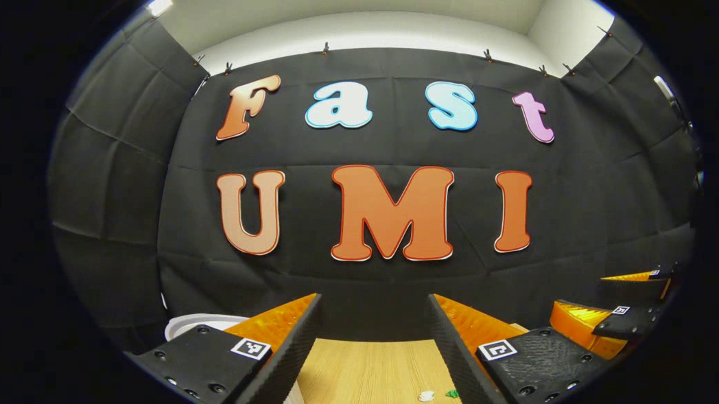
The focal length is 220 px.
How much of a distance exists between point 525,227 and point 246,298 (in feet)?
3.409

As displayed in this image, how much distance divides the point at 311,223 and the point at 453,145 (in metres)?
0.519

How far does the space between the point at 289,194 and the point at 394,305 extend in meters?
0.511

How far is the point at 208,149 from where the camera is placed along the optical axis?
2.331ft

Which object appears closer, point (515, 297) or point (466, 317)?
point (466, 317)

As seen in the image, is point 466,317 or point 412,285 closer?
point 466,317

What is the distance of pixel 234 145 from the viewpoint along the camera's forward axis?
0.699m

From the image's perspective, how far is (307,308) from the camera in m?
0.119

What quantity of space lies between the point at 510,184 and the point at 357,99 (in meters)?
0.610

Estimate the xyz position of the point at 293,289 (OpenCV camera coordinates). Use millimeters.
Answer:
(-216, 320, 639)

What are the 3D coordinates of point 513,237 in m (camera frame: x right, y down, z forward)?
(0.510, 0.141, 0.593)

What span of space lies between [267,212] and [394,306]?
1.718ft

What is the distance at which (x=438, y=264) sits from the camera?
0.606 metres

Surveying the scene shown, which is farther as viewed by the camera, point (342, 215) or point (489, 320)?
point (342, 215)

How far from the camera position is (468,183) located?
1.988ft

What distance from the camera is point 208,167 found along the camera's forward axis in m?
0.706

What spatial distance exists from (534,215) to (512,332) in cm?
74.7

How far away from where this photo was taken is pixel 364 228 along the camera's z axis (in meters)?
0.621

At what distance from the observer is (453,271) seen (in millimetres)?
603

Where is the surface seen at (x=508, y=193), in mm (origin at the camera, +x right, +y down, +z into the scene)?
(483, -30, 593)

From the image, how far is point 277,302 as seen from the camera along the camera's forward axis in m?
0.648
